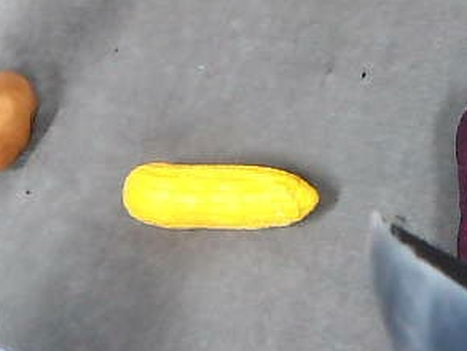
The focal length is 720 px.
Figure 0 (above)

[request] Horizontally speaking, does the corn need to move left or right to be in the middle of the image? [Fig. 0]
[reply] right
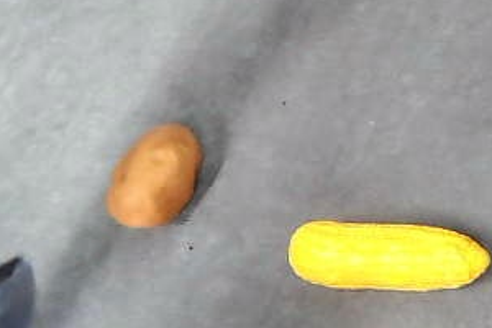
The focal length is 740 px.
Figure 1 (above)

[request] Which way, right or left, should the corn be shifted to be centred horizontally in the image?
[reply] left
